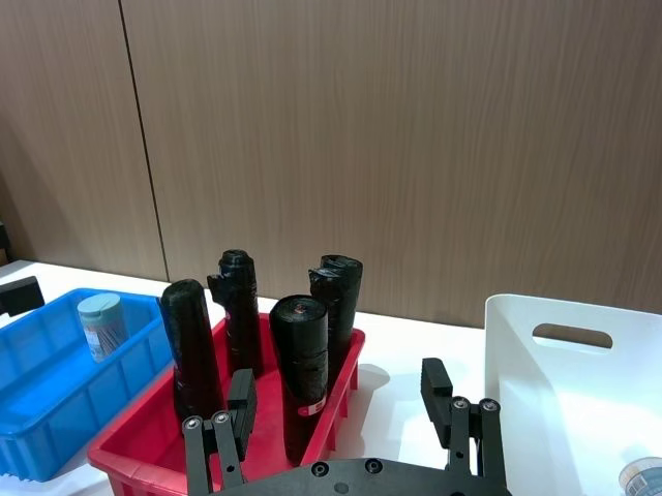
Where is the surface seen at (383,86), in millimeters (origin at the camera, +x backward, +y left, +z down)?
(-527, -70, -211)

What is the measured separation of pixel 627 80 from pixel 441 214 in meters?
0.25

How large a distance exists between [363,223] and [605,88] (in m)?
0.33

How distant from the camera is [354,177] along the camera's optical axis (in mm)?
583

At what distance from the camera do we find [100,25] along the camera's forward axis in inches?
24.40

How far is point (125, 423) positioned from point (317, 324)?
18.5 centimetres

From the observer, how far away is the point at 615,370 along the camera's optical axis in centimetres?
43.8

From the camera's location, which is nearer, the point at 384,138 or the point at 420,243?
the point at 384,138

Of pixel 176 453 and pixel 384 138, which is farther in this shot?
pixel 384 138

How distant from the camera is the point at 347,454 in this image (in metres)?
0.40

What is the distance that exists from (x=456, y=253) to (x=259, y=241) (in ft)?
1.02

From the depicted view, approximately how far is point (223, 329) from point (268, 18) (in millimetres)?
412

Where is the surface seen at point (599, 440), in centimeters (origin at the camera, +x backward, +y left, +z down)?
(-40.5, -27.1, 19.3)

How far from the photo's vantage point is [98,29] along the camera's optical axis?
0.62 m

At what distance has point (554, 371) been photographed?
0.47 m

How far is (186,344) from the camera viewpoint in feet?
1.22

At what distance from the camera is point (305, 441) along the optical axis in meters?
0.36

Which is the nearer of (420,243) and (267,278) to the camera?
(420,243)

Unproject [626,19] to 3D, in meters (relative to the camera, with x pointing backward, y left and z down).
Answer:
(-0.428, -0.314, -0.243)

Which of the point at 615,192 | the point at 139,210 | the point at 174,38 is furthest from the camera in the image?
the point at 139,210

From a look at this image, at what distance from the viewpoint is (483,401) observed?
0.14 m

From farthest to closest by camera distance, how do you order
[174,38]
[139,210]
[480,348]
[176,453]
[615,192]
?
[139,210]
[174,38]
[480,348]
[615,192]
[176,453]

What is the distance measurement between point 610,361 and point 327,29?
0.52 meters
